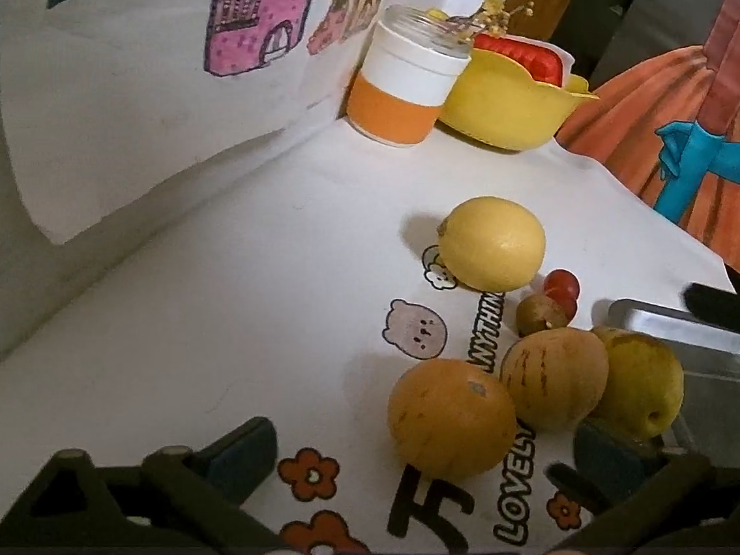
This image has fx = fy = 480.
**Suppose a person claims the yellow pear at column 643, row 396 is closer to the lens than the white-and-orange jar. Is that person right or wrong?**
Right.

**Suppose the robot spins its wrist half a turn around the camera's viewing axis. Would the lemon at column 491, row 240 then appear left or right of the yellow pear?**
Right.

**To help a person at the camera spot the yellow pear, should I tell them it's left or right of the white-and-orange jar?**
Right.

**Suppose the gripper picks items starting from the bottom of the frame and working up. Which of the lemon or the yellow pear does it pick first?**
The yellow pear.

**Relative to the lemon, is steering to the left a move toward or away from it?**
Away from.

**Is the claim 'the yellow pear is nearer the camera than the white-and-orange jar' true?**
Yes.

